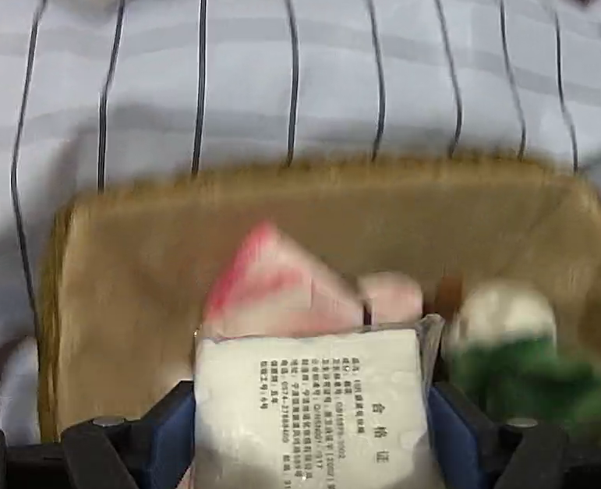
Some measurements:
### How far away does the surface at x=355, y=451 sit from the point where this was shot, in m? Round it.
0.12

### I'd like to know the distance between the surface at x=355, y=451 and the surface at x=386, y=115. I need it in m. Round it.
0.14

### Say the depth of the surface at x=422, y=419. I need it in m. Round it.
0.13

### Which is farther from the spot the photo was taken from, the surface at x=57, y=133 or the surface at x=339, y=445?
surface at x=57, y=133

